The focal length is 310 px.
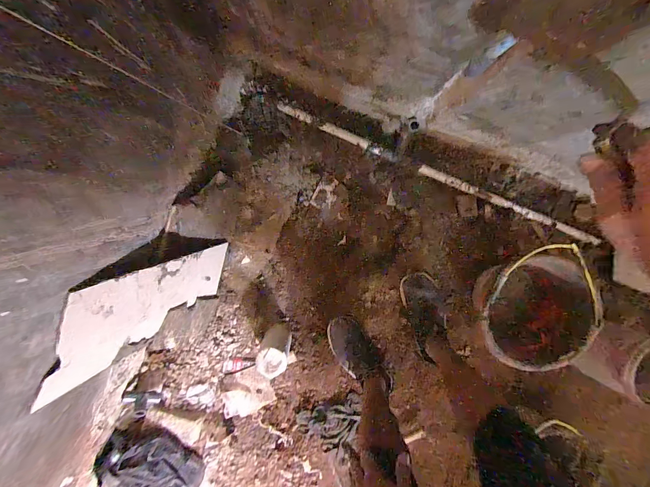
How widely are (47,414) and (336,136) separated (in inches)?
38.46

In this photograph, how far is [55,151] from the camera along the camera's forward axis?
452mm

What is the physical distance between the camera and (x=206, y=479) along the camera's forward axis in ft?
3.361

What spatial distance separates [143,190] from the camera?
66.1 cm

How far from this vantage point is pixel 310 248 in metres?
1.139

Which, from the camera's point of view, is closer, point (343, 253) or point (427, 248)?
point (427, 248)

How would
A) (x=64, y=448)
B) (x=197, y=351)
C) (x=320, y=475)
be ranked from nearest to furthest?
(x=64, y=448)
(x=197, y=351)
(x=320, y=475)

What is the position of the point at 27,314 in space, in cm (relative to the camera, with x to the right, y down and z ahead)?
(-41.7, 9.9, 43.7)

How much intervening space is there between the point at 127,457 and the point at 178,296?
54.7 cm

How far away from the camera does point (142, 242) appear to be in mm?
673

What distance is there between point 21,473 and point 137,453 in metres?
0.399

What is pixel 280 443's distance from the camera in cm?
103.8

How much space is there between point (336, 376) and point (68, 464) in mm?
698

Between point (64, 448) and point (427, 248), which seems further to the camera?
point (427, 248)

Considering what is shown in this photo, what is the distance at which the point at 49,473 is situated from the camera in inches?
26.34

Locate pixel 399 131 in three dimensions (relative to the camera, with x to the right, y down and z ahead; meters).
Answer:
(0.228, -0.342, 0.952)

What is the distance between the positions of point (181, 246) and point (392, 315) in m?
0.658

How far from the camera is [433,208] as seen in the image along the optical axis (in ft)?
3.333

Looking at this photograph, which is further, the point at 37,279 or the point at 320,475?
the point at 320,475

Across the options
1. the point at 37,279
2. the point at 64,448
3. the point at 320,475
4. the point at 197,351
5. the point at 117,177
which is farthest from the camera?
the point at 320,475

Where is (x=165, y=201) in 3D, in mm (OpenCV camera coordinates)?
(-375, -98, 732)

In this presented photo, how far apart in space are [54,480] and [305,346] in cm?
66.3

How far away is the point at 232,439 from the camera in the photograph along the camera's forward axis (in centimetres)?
100.6
